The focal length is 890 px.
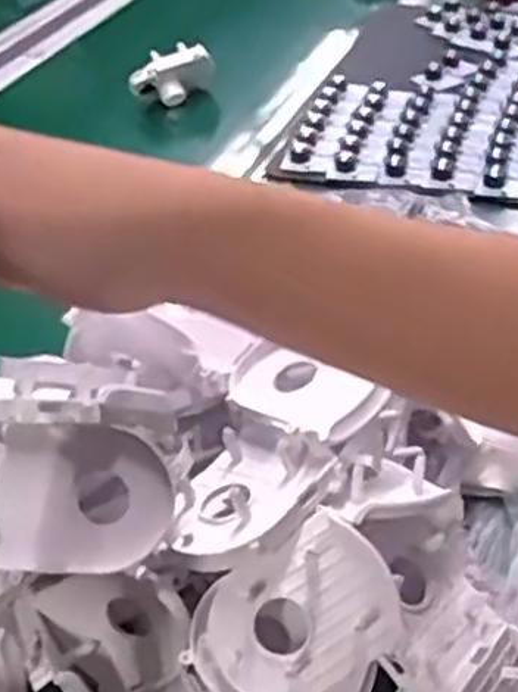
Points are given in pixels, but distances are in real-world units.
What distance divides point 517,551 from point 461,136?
483 millimetres

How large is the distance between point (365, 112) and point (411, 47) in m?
0.26

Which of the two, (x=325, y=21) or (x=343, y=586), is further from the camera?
(x=325, y=21)

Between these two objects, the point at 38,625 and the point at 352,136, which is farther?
the point at 352,136

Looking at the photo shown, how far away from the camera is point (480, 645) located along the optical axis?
402 millimetres

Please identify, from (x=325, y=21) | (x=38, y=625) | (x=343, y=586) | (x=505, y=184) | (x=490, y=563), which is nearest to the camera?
(x=343, y=586)

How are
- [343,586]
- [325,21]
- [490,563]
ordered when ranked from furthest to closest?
1. [325,21]
2. [490,563]
3. [343,586]

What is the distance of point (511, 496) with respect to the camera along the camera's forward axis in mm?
527

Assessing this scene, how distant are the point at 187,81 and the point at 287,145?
7.81 inches

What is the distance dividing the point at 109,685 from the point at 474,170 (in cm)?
57.0

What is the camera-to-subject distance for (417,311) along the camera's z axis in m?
0.32

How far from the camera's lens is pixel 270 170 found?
2.833 ft

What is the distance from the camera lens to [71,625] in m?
0.43

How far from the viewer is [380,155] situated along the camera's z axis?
0.85 metres

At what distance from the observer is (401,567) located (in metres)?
0.41

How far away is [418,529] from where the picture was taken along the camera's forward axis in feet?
1.39

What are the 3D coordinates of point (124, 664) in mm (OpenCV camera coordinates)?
(-64, 153, 425)

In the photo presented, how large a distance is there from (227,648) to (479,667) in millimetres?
110

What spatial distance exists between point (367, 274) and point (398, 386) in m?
0.05

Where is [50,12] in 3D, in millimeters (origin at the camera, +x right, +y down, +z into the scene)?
(-315, -505, 1368)

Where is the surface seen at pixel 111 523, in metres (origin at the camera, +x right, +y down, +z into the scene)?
(-0.066, 0.079, 0.399)

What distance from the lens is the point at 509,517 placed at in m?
0.53

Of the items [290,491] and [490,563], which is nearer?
[290,491]
